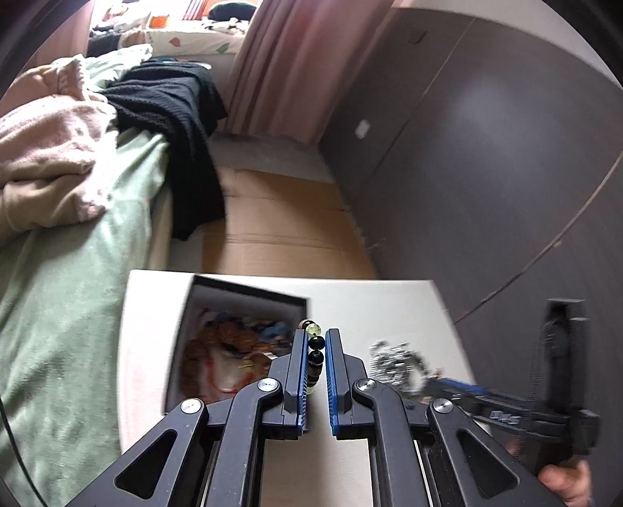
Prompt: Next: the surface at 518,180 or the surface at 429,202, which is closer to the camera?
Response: the surface at 518,180

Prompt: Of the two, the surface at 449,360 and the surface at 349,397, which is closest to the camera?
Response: the surface at 349,397

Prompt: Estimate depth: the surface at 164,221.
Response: 52.6cm

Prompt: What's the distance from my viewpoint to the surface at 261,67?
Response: 103.4cm

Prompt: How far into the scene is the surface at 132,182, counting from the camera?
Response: 30.6cm

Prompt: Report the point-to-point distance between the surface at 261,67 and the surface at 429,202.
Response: 107.7cm

